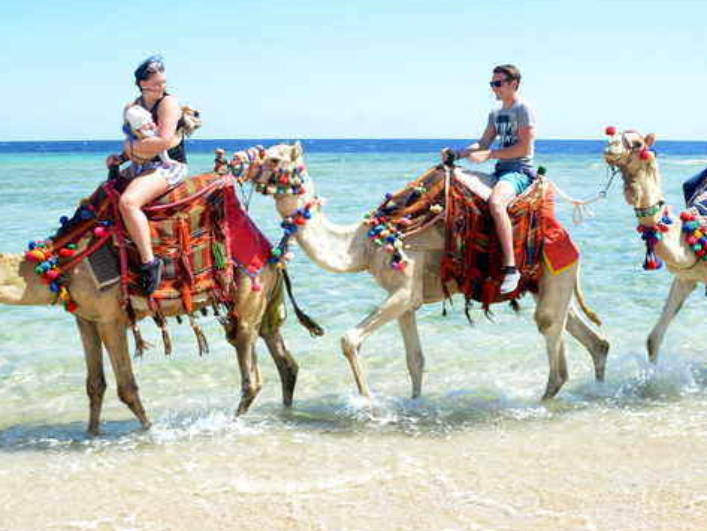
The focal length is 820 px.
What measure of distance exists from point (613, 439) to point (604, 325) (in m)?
4.13

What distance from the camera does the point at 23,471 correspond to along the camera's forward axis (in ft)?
18.2

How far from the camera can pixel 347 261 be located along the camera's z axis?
6.41 metres

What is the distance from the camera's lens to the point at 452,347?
29.9 ft

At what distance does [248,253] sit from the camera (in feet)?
20.5

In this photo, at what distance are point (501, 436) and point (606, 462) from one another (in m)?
0.88

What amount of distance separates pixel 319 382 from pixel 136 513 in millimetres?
3171

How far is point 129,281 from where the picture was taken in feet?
19.1

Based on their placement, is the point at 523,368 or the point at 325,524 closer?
the point at 325,524

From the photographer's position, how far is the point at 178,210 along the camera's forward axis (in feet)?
19.3

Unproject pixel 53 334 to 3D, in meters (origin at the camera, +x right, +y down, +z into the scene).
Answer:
(-3.49, 0.80, 9.57)

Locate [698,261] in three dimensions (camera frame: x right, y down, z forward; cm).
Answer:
(295, -4, 697)

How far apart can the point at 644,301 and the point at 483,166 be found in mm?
19066

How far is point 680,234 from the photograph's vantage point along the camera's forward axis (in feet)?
22.4

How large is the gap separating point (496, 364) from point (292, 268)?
5.93m

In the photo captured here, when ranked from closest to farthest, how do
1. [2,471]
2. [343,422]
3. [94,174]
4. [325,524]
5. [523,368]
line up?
[325,524], [2,471], [343,422], [523,368], [94,174]

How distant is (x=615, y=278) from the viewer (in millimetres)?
12425

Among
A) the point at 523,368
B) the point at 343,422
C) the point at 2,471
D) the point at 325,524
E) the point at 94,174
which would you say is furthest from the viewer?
the point at 94,174

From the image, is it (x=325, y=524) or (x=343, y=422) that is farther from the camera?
(x=343, y=422)

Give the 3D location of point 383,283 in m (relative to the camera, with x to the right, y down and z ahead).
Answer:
(0.24, 0.14, 6.54)

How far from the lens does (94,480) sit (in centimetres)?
537

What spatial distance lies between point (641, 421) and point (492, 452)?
144cm

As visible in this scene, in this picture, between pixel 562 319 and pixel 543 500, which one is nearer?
pixel 543 500
